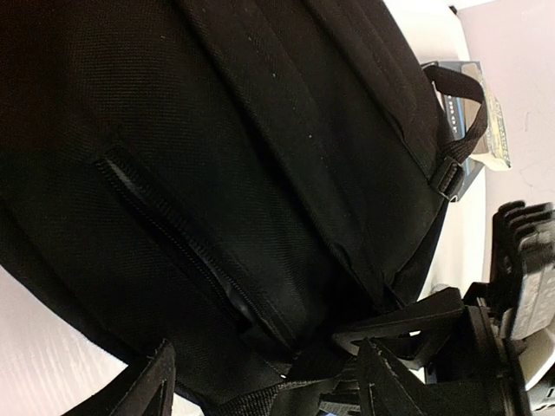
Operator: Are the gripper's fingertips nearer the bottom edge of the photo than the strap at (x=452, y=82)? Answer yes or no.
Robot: yes
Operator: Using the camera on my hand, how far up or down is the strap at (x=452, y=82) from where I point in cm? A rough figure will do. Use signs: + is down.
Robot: -9
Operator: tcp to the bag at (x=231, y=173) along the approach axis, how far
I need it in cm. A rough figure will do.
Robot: 4
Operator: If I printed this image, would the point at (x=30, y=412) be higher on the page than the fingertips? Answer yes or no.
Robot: no
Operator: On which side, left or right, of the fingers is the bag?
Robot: left
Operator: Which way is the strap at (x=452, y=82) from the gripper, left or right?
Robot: right
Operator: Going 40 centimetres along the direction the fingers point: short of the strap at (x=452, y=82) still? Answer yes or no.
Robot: no
